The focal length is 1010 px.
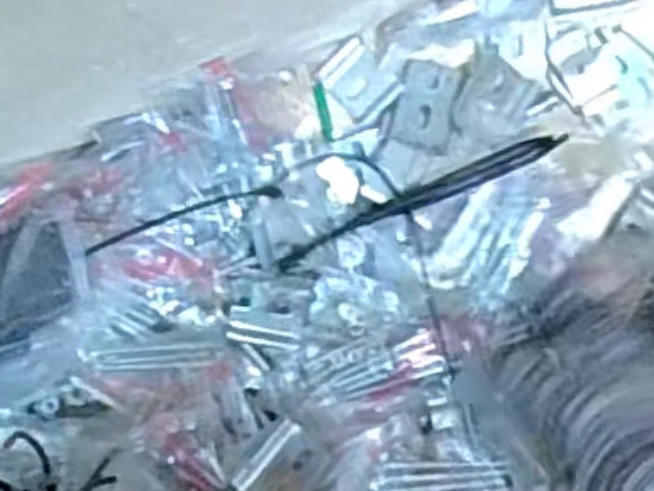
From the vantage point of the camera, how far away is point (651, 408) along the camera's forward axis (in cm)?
44.7

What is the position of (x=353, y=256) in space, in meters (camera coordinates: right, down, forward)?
(0.012, 0.005, 0.467)

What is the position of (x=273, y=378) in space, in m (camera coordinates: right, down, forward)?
(-0.025, 0.062, 0.473)

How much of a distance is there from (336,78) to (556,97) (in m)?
0.102

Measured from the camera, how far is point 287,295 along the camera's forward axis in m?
0.475

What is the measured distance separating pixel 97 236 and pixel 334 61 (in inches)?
5.34

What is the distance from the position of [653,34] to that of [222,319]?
23.7 centimetres

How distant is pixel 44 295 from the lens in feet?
1.451

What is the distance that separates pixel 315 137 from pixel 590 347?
0.157 meters

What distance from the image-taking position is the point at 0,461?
1.494 ft

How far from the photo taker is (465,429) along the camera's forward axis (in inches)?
17.97

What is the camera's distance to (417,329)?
0.467m

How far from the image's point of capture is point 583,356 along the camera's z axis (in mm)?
450

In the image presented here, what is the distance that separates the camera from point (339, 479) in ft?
1.503

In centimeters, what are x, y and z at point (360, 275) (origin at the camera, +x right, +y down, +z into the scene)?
(1.5, 1.4, 46.9)

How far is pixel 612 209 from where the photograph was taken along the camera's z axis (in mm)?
464

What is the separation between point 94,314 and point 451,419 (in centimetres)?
16.7
